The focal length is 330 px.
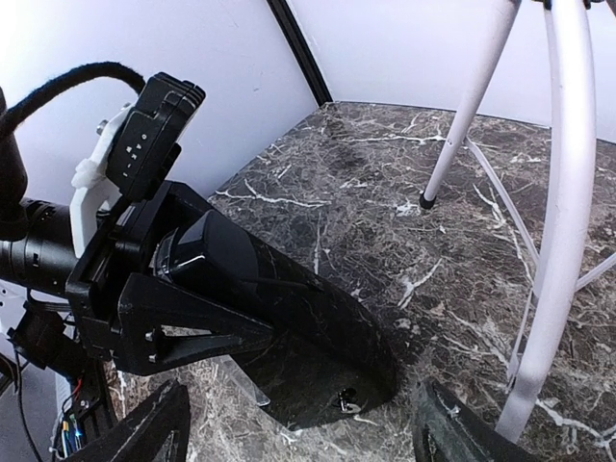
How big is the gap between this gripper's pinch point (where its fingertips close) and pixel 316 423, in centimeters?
18.9

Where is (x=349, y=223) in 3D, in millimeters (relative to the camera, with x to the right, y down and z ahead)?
(65, -10, 422)

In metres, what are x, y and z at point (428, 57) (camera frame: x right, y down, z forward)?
(0.227, -0.306, 0.494)

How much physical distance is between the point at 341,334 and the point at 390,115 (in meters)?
0.49

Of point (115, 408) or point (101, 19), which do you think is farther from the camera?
point (101, 19)

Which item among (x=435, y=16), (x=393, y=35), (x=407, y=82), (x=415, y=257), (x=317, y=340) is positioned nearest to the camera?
(x=317, y=340)

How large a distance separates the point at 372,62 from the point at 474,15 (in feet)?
0.85

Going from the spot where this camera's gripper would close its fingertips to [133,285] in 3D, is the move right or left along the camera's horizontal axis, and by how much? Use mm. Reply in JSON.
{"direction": "left", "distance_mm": 71}

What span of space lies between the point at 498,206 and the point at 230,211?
426 millimetres

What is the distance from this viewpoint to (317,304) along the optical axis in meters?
0.20

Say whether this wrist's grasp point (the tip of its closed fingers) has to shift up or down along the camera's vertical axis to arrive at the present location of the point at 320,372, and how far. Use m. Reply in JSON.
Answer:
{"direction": "down", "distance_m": 0.038}

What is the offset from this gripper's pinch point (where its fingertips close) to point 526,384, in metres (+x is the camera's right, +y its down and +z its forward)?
(0.089, 0.008, 0.005)

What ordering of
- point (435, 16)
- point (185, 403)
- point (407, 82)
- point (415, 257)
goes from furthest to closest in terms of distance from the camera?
point (407, 82) > point (435, 16) > point (415, 257) > point (185, 403)

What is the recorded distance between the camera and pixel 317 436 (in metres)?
0.25

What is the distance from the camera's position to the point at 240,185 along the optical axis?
63.1 cm

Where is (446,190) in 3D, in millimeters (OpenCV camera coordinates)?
(187, -53, 390)

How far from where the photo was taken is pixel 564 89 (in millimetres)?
73

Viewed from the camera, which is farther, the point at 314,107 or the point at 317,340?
the point at 314,107

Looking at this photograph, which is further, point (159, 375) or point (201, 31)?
point (201, 31)

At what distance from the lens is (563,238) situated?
0.08 meters

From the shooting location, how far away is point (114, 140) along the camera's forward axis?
117 mm

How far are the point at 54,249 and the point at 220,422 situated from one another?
0.24 m

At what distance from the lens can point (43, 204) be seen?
0.509 ft

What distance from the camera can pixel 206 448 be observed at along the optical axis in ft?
0.90

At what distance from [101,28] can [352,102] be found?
0.55 m

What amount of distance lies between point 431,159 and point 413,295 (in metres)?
0.23

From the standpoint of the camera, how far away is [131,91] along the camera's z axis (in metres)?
0.55
